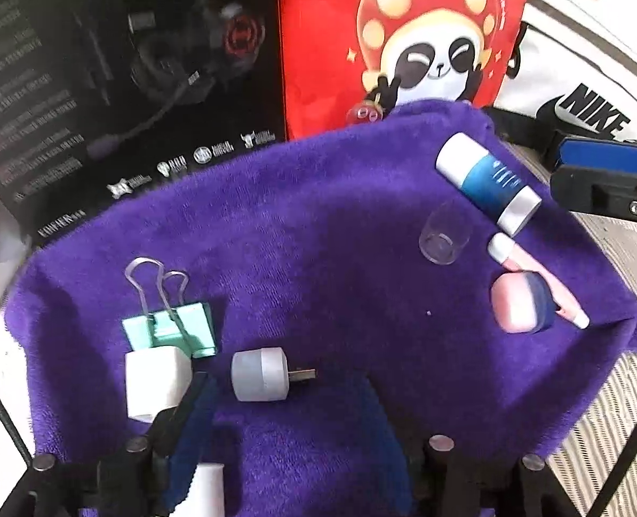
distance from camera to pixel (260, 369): 5 in.
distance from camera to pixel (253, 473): 5 in.
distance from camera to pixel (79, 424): 4 in.
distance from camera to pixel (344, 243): 7 in.
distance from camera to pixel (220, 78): 7 in.
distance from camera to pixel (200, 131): 8 in.
